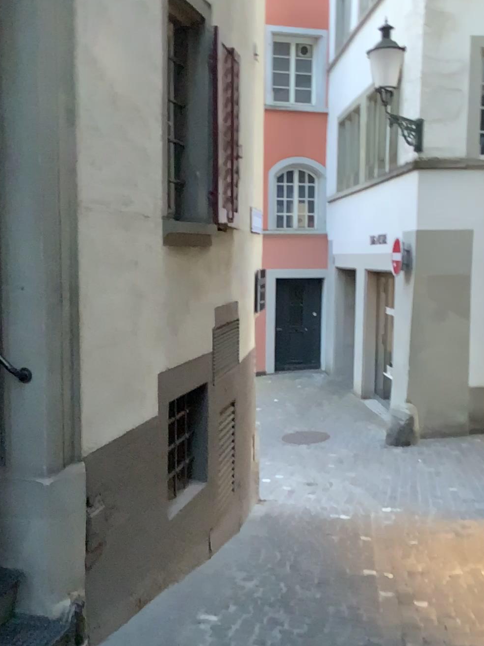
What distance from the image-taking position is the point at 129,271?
147 inches

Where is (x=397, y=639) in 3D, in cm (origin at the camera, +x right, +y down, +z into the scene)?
(79, 160, 393)

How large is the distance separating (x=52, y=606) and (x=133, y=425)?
1.00m

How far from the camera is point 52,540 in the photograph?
3166 mm

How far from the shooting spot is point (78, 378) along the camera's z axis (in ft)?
10.7

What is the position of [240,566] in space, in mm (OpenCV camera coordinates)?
(-13, 1553, 4961)

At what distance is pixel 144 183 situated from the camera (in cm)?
394

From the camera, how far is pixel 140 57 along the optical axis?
3.89 metres

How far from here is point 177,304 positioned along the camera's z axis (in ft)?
15.3

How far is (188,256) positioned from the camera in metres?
4.80

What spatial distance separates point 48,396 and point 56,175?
0.86 metres

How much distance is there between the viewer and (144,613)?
3.94 m

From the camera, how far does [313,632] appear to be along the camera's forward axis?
3933 mm

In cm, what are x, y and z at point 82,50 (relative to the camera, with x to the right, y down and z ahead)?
(-64, -108, 310)
